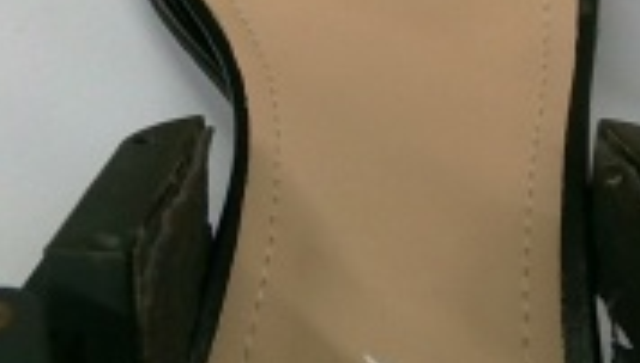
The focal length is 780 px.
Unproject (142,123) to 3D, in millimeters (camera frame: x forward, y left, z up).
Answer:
(144, 33, 11)

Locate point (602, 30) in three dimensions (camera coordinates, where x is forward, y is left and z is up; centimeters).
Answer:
(14.3, -5.3, 2.8)

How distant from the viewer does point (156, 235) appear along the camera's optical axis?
0.074 meters

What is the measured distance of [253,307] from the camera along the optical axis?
82 millimetres

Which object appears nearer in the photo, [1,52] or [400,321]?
[400,321]

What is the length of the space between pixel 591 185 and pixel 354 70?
3.2cm

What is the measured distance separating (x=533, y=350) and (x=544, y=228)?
0.047 feet

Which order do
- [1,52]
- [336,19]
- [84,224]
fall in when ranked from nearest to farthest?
[84,224]
[336,19]
[1,52]

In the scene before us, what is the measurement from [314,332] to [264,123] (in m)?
0.027

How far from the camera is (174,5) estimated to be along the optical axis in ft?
0.412

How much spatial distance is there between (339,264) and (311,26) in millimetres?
34

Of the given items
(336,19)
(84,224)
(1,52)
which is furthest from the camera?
(1,52)

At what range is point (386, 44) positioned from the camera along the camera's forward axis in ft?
0.327

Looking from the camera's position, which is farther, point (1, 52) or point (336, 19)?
point (1, 52)

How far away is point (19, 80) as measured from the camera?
0.148 metres

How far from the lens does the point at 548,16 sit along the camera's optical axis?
101 millimetres

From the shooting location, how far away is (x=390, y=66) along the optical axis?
9.8cm

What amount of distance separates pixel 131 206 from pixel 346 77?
0.034 meters

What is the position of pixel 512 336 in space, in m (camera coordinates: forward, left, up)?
(0.082, -0.020, -0.016)

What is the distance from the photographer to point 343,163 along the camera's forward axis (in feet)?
0.302

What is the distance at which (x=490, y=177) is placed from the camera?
0.091 m

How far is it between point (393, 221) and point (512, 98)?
0.023m

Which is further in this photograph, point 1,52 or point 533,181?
point 1,52
